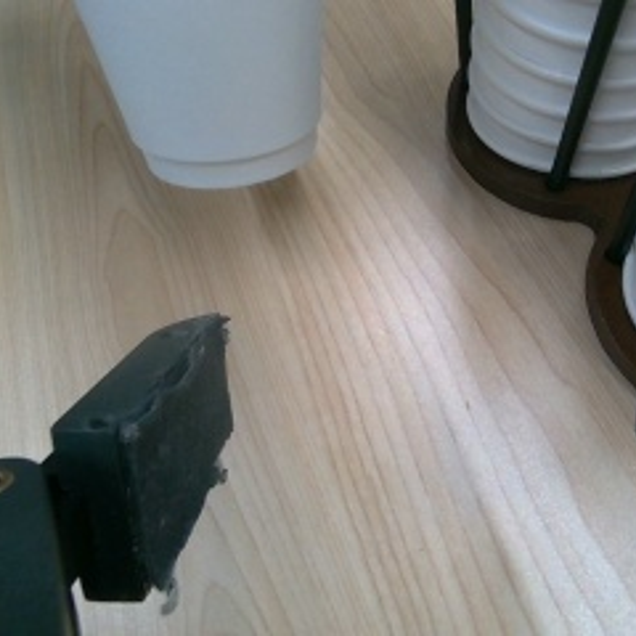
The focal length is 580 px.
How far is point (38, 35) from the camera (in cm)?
31.2
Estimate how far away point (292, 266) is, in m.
0.225
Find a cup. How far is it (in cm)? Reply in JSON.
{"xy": [213, 62], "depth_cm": 16.6}
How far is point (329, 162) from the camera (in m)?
0.250
